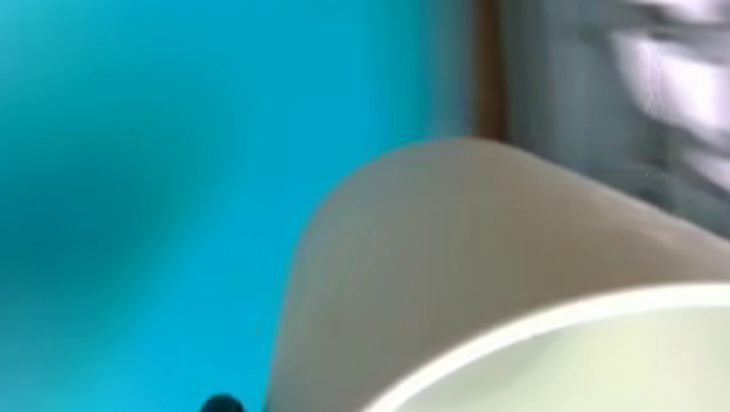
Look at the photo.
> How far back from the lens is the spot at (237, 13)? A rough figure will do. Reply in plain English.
The spot at (237, 13) has a depth from the camera of 11 in.
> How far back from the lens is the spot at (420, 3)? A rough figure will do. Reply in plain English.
The spot at (420, 3) has a depth from the camera of 12 in.
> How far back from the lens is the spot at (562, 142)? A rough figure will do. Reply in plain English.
The spot at (562, 142) has a depth from the camera of 13 in.
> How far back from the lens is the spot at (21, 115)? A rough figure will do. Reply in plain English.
The spot at (21, 115) has a depth from the camera of 9 in.
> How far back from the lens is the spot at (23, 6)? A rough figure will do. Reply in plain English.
The spot at (23, 6) has a depth from the camera of 9 in.
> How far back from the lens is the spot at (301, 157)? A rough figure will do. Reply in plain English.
The spot at (301, 157) has a depth from the camera of 12 in.
